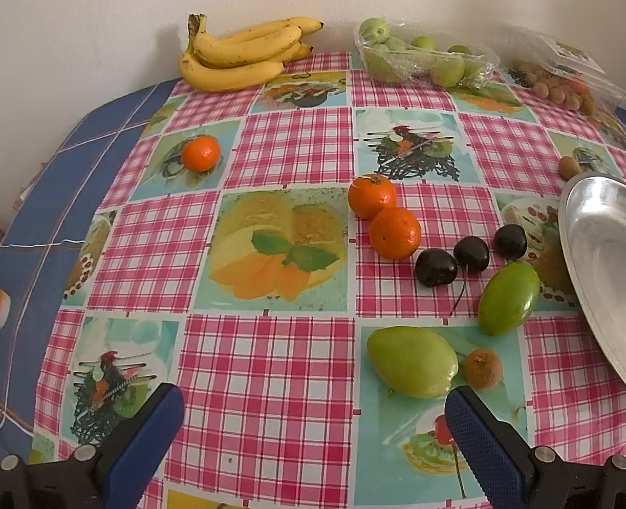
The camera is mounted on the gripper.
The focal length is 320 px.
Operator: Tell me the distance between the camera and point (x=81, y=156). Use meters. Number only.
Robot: 0.409
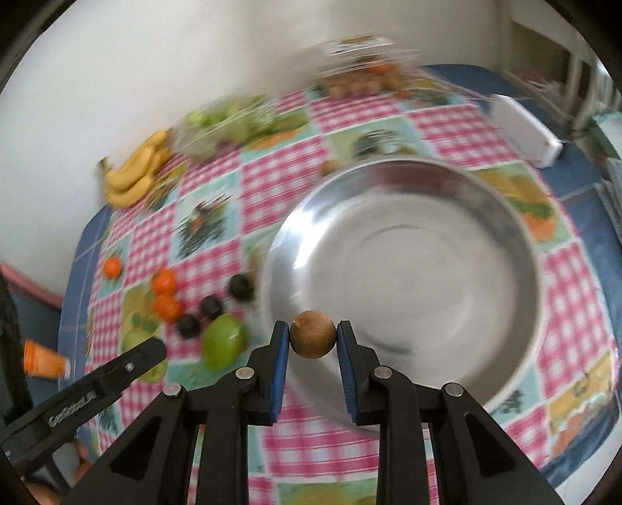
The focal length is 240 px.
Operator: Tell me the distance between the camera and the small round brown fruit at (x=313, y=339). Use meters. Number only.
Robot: 0.112
